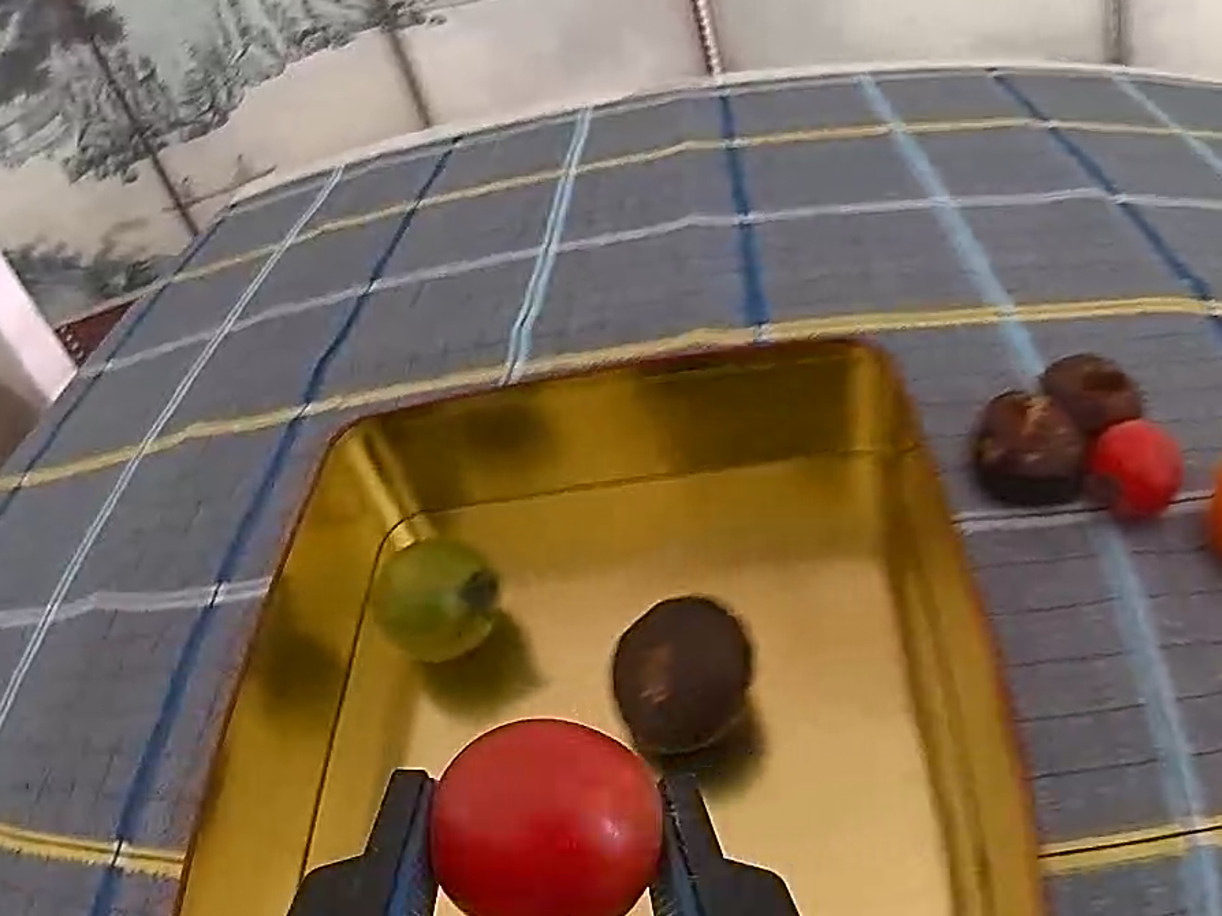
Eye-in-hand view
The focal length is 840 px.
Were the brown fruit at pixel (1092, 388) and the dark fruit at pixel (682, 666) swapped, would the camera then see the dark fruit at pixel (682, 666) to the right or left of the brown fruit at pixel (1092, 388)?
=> Right.
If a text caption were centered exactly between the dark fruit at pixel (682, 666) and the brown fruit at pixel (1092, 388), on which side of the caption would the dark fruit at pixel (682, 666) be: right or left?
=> Left.
